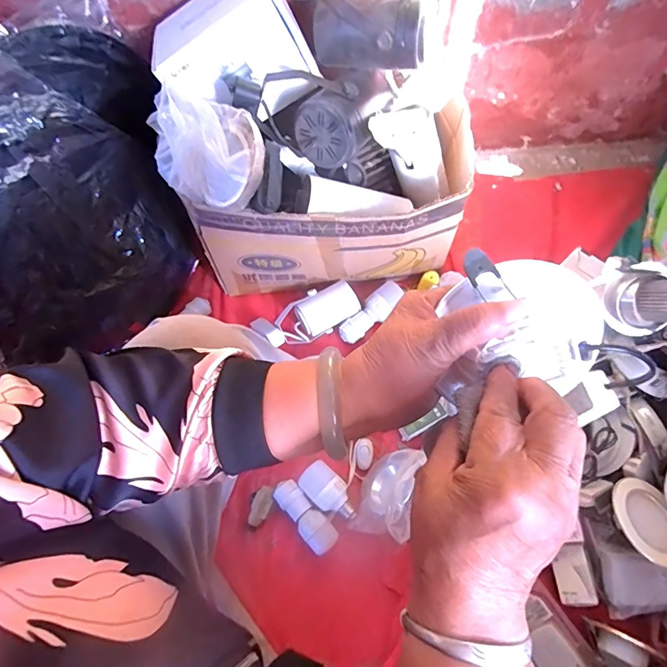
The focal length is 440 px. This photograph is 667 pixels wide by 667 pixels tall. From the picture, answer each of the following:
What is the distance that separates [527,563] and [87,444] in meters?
0.245

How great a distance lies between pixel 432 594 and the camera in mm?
212

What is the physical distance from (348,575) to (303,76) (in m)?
0.765

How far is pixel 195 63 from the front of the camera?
59.8 centimetres

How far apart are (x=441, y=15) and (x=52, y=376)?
2.521 ft

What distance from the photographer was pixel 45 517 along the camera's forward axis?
0.750 ft

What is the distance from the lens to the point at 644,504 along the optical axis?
2.065 feet

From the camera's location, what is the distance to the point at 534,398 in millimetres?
226

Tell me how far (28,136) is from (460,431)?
699 millimetres

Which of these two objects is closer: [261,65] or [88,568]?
[88,568]

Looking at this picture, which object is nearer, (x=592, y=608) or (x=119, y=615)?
(x=119, y=615)

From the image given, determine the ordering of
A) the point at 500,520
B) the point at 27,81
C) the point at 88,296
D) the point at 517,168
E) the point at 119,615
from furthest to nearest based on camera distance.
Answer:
the point at 517,168 → the point at 88,296 → the point at 27,81 → the point at 119,615 → the point at 500,520

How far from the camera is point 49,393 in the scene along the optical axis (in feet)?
0.883

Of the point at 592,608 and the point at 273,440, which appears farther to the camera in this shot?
the point at 592,608

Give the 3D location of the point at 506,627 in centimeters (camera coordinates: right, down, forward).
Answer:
(8.3, 14.2, 21.1)

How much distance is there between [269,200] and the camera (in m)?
0.608

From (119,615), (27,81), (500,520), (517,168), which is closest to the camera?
(500,520)

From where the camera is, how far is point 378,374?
26.4cm

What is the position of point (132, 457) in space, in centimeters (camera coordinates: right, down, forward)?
(-12.7, 7.9, 27.7)

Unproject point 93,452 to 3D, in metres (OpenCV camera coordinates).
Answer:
(-0.141, 0.069, 0.256)

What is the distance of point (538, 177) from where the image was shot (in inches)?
39.39

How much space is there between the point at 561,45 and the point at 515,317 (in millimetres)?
786

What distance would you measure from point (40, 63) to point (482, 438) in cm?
74.7
